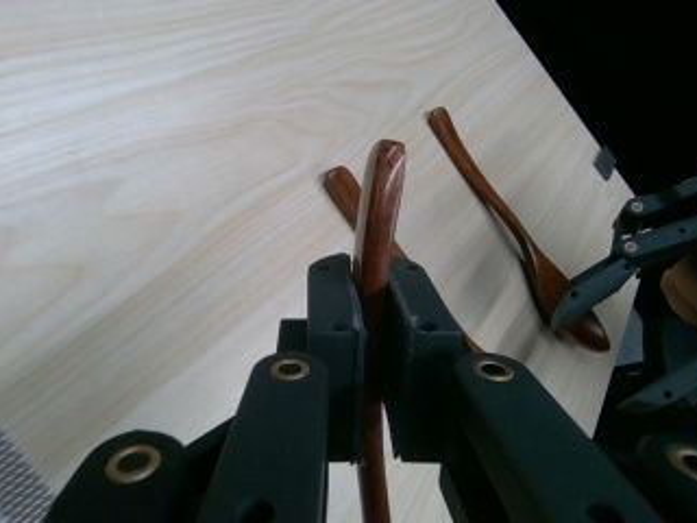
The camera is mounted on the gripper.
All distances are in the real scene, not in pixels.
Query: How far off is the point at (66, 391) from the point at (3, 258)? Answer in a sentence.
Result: They're about 4.7 cm apart.
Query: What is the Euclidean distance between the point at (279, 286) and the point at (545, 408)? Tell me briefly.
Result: ~14.8 cm
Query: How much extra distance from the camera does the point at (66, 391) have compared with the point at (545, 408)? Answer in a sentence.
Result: The point at (66, 391) sits 7.8 cm further back.
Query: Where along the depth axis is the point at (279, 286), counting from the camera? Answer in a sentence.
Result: The point at (279, 286) sits about 19.9 cm away.
